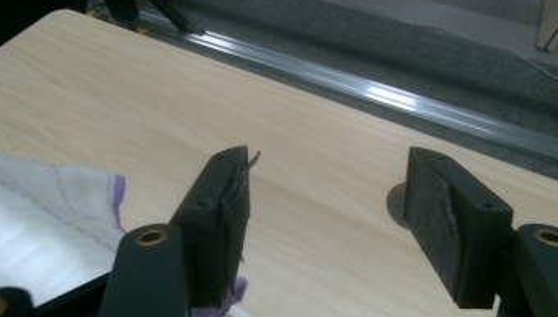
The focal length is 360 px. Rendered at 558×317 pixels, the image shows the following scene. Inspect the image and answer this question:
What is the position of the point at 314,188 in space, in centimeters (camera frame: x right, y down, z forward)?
(3.4, 2.8, 33.5)

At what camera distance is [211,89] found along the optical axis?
1.351 feet

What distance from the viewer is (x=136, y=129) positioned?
1.269 ft

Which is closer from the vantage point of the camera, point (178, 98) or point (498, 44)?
point (178, 98)

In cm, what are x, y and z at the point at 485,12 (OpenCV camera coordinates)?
(85.4, -60.4, 140.4)

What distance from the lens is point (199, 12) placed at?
1.504 m

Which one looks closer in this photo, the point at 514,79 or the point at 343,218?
the point at 343,218

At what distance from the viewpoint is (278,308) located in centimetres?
28.2

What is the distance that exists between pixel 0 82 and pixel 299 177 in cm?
38.4

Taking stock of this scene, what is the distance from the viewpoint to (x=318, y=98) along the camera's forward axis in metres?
0.393

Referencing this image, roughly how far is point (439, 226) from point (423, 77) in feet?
4.230

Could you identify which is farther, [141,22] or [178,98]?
[141,22]

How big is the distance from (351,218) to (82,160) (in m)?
0.275

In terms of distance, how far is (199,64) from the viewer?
0.435 meters

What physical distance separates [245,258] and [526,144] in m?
1.096

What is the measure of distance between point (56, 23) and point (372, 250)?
1.665 ft

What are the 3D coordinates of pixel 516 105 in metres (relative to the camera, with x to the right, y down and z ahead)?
(0.797, -0.178, 1.144)

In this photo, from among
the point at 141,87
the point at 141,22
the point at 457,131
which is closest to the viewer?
the point at 141,87

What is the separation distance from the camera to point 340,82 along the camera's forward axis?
4.037ft

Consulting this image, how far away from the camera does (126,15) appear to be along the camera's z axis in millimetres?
1460

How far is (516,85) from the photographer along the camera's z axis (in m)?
1.187

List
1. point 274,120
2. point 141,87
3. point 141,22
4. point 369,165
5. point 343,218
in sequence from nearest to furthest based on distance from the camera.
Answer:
point 343,218, point 369,165, point 274,120, point 141,87, point 141,22

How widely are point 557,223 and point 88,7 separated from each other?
1699 millimetres
